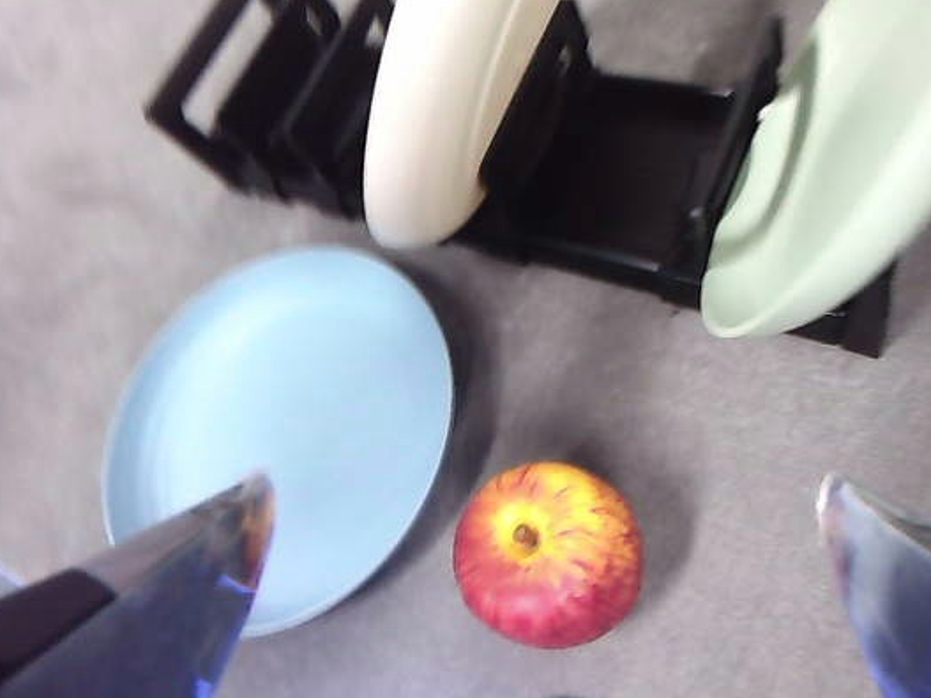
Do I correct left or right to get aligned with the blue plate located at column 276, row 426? Pretty sure it's left.
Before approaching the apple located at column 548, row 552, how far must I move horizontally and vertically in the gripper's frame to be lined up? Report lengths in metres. Shift 0.001 m to the left and 0.106 m down.
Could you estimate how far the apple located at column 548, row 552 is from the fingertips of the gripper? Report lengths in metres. 0.169 m from the fingertips.
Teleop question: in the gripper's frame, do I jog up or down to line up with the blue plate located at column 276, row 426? Shift down.
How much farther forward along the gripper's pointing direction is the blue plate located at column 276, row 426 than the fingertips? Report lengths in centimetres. About 26.5 cm.
